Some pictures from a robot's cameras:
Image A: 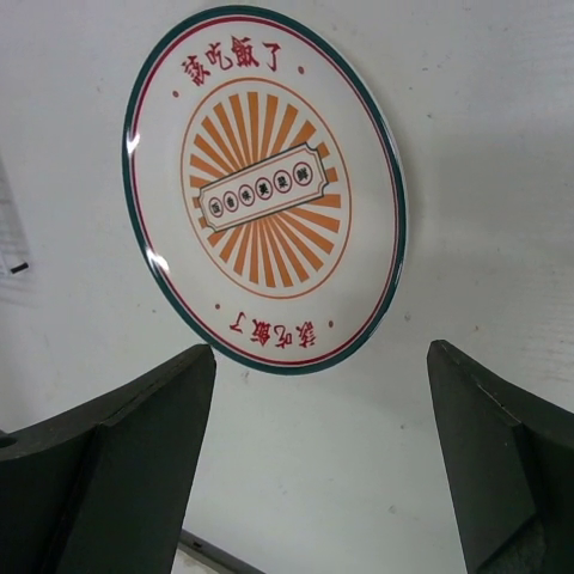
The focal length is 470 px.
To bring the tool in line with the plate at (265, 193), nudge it left.
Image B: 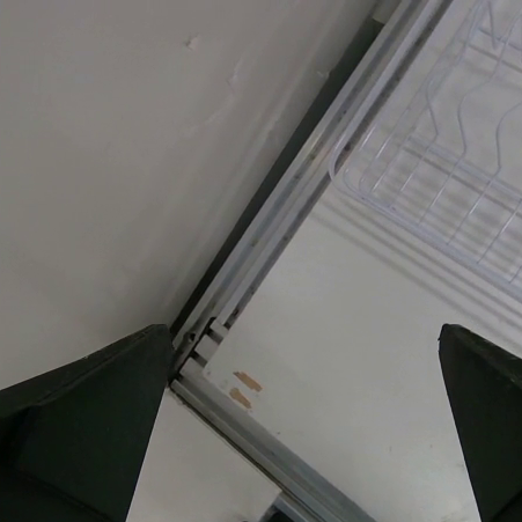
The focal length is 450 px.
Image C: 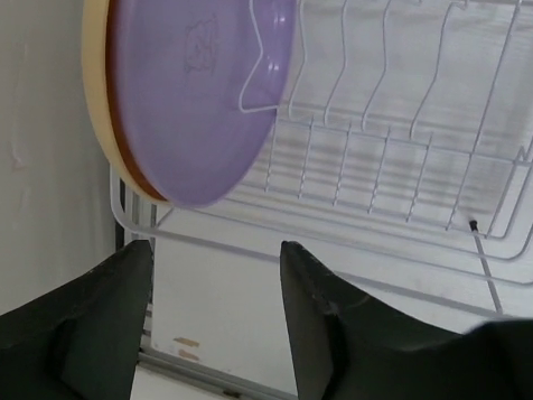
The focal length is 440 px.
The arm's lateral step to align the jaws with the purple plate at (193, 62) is 16 millimeters left.
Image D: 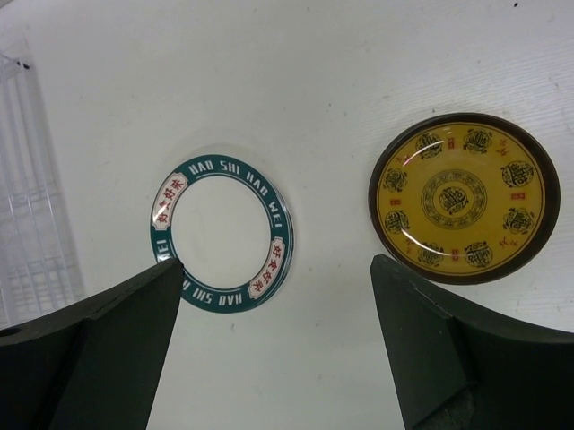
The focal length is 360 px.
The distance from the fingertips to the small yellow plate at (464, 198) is 237 millimeters.
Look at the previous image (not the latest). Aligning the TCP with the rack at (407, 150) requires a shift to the right.
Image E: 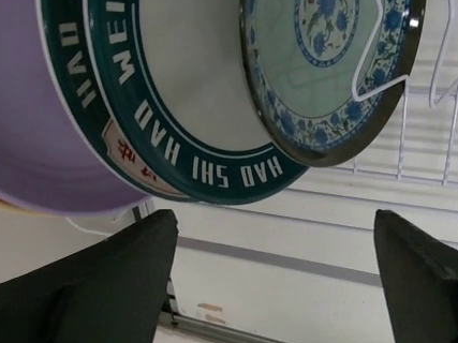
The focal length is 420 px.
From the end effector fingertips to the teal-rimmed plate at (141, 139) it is 58 millimeters.
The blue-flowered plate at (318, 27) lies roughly 103 millimeters from the fingertips.
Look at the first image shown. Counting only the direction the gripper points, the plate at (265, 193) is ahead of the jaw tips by 109 millimeters.
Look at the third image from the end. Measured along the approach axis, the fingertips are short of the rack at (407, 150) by 177 millimeters.
